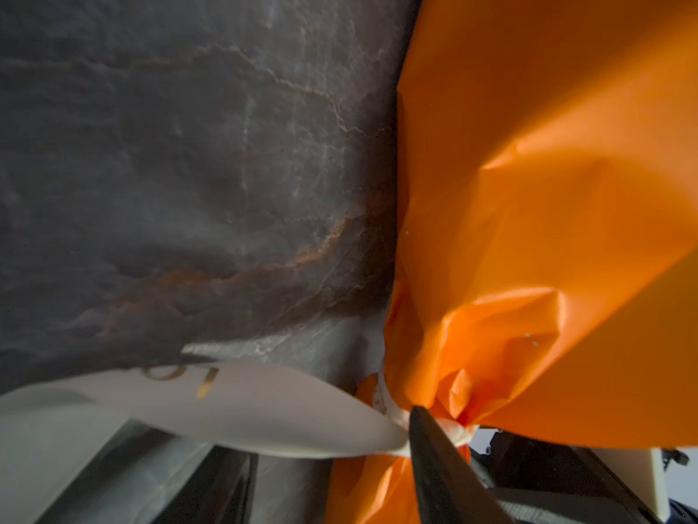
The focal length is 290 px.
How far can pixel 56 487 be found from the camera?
0.064m

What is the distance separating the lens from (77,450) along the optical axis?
0.215ft

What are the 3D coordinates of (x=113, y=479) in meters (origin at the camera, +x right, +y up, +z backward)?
(-0.063, -0.054, -0.075)

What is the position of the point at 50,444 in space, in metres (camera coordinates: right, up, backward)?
(-0.065, -0.037, -0.060)

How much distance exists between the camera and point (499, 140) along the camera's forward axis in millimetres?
70

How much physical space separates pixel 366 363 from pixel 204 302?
0.126 meters

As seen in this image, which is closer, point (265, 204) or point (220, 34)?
point (220, 34)

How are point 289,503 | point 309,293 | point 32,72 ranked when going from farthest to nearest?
point 289,503
point 309,293
point 32,72

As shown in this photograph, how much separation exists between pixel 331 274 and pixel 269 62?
0.075 meters

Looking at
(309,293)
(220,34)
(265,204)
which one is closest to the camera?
(220,34)

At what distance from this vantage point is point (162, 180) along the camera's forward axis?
63 millimetres

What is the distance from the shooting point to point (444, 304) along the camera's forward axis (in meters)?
0.086

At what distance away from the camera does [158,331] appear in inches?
2.86

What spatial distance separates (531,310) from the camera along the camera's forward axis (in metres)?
0.086

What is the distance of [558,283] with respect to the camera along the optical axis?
0.079 meters

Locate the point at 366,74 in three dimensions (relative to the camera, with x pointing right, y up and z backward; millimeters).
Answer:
(6, 62, -105)

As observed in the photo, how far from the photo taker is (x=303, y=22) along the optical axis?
0.079 meters

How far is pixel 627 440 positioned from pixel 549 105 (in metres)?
0.106

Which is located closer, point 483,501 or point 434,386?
point 483,501

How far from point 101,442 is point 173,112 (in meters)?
0.076

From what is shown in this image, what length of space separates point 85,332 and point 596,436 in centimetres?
15.6

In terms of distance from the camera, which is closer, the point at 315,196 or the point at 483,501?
the point at 483,501
